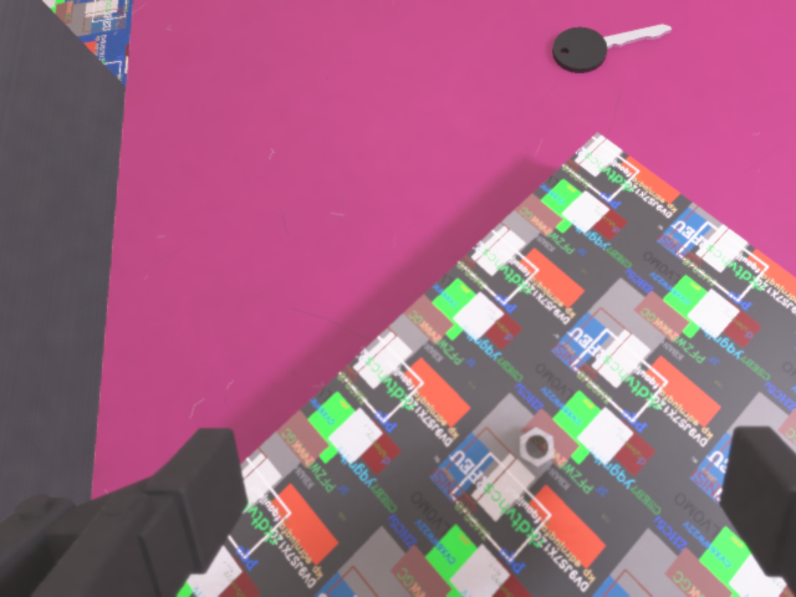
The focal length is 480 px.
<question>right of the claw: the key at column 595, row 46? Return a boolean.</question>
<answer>true</answer>
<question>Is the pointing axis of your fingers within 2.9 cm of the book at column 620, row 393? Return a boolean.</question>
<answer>false</answer>
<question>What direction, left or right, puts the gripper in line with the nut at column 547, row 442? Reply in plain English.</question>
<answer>The nut at column 547, row 442 is positioned to the gripper's right.</answer>
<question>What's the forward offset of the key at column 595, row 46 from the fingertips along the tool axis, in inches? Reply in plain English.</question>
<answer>Measured along the approach axis, the fingertips are short of the key at column 595, row 46 by 6.4 in.</answer>
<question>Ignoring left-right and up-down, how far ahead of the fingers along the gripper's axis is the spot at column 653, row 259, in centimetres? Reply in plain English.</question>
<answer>Moving straight along its axis, the tool tip reaches the level of the spot at column 653, row 259 after 7.2 cm.</answer>
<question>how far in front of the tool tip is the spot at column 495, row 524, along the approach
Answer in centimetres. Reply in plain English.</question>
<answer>The axial distance from the jaws to the spot at column 495, row 524 is 2.1 cm.</answer>
